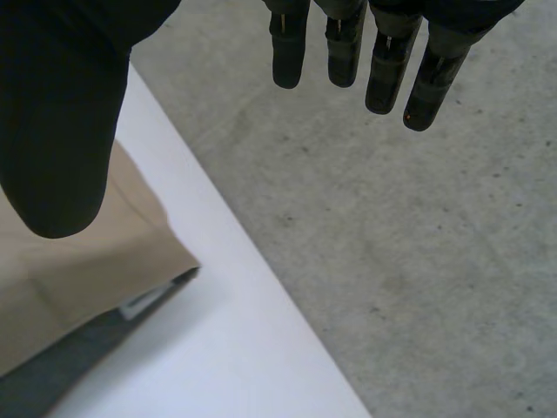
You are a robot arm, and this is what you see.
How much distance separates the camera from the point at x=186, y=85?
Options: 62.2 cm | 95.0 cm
62.2 cm

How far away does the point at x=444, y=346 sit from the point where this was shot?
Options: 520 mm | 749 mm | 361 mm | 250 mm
520 mm

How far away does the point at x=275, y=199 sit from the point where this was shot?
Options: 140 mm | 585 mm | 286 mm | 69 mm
585 mm

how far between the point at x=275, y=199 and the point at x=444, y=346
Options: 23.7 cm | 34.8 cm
34.8 cm

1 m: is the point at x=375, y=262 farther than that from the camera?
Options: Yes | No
No

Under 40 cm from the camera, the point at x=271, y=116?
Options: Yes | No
No

